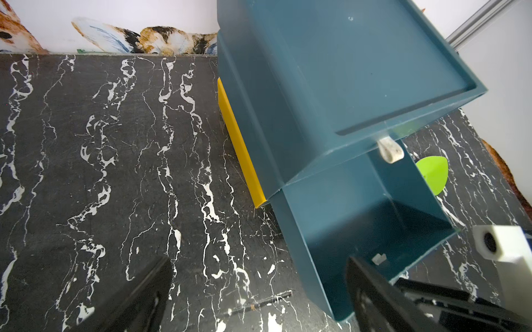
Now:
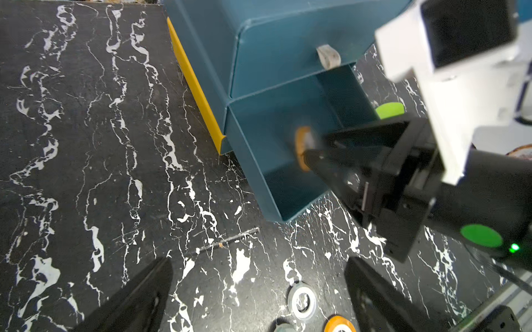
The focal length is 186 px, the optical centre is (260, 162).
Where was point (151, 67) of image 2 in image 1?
[196, 116]
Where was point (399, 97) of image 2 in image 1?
[441, 148]
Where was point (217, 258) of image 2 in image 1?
[248, 322]
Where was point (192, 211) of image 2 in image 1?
[226, 267]
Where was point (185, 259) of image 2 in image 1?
[217, 320]
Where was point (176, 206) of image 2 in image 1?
[211, 260]
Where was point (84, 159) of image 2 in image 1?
[131, 206]
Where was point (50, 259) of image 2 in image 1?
[93, 308]
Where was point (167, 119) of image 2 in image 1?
[207, 168]
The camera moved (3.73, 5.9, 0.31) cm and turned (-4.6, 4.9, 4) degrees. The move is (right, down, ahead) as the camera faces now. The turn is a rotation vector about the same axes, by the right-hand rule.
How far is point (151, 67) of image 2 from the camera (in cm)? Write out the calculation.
In image 1: (196, 116)
Lens distortion: small, but non-square pixels can throw off triangulation
Estimated depth ≈ 33.0 cm
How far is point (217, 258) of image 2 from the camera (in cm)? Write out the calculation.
In image 1: (248, 322)
Lens distortion: small, but non-square pixels can throw off triangulation
Estimated depth ≈ 27.0 cm
